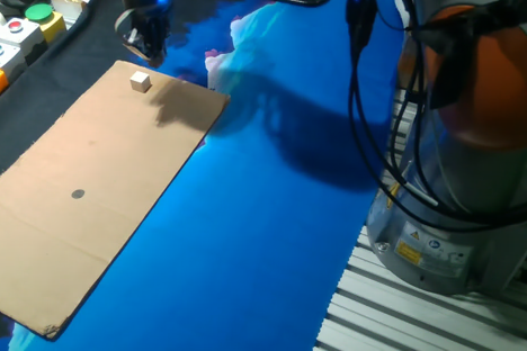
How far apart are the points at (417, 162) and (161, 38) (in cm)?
51.0
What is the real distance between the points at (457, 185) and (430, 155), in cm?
5.1
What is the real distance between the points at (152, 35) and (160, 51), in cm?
6.1
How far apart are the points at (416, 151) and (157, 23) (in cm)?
49.9
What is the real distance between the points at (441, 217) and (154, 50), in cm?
56.6
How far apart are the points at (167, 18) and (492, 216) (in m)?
0.633
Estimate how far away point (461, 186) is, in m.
0.660
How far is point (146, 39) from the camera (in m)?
0.950
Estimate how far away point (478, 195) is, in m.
0.654
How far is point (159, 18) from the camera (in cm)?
92.9
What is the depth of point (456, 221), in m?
0.674
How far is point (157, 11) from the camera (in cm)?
88.4
